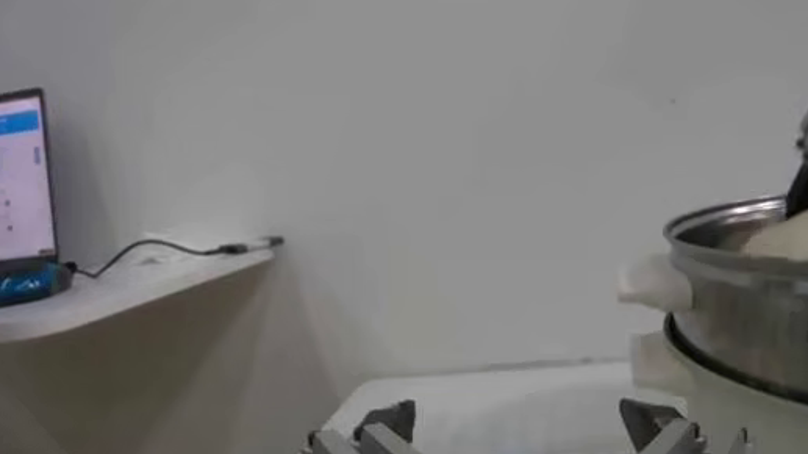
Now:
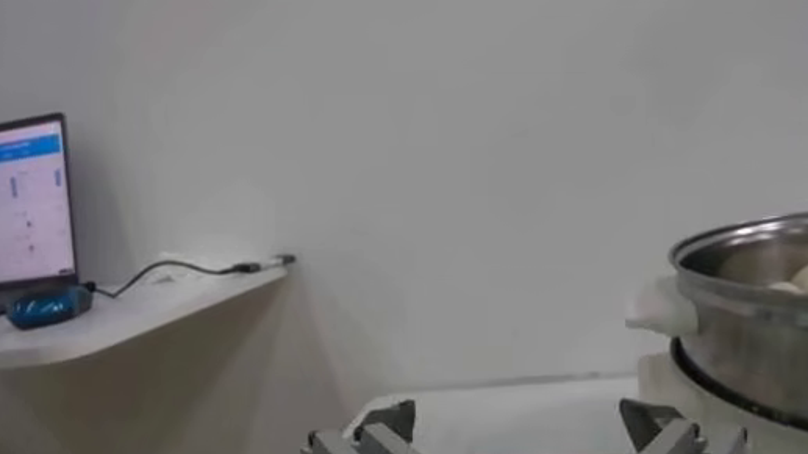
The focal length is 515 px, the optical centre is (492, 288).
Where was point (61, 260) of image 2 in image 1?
[41, 240]
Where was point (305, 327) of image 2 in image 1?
[293, 311]
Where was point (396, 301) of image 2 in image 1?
[385, 284]
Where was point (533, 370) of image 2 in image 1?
[524, 355]
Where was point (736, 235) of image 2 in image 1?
[734, 214]
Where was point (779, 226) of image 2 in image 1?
[775, 205]
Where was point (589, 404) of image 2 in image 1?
[584, 392]
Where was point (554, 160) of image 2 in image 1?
[547, 141]
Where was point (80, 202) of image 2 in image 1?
[61, 182]
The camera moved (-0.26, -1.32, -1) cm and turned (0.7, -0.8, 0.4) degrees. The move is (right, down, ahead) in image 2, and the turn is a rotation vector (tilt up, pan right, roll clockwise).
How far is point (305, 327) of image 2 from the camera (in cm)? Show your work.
Match in image 1: (293, 311)
Lens distortion: small
With the camera's turn undone = (293, 311) rotated by (-0.7, 0.8, -0.4) degrees = (301, 319)
Shift in y = 319 - 327 = -8 px, too small to triangulate
Depth by eye ≈ 76.2 cm
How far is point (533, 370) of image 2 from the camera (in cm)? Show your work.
Match in image 1: (524, 355)
Lens distortion: small
With the camera's turn undone = (524, 355) rotated by (-0.7, 0.8, -0.4) degrees = (532, 361)
Shift in y = 361 - 370 = -9 px, too small to triangulate
Depth by eye ≈ 72.5 cm
